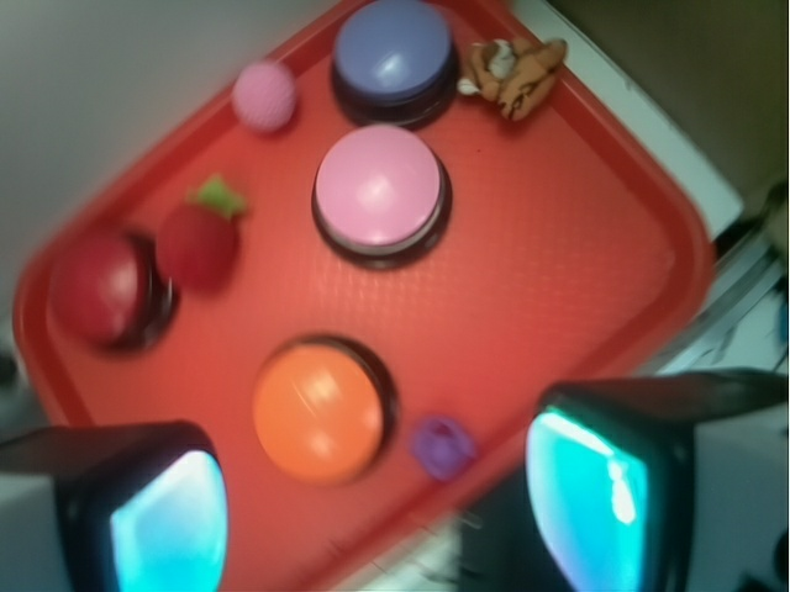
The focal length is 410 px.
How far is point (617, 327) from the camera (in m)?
0.239
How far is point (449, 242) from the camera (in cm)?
25.7
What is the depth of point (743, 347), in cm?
22.8
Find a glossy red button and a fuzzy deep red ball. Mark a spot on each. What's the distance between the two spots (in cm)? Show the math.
Glossy red button: at (95, 287), depth ≈ 24.8 cm
Fuzzy deep red ball: at (199, 247), depth ≈ 24.0 cm
Difference across the image ≈ 7.5 cm
Depth difference = 24.8 - 24.0 = 0.8 cm
Straight-line distance = √(difference across the image² + depth difference²) = √(7.5² + 0.8²) = 7.5 cm
